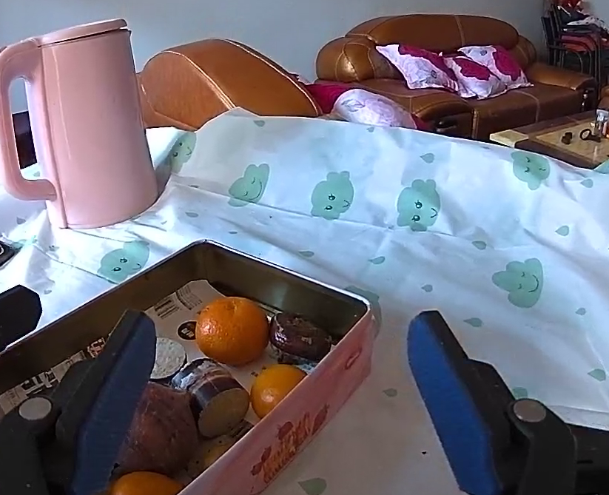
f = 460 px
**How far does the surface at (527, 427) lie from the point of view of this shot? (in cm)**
Roughly 7.0 cm from the viewpoint.

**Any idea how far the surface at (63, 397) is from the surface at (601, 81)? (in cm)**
Approximately 433.1 cm.

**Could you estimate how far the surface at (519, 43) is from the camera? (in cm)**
Estimated at 320.5 cm.

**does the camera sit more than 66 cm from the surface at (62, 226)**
Nope.

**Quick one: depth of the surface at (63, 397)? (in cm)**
Estimated at 7.4 cm.

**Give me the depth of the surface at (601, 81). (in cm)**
316.9 cm or so.

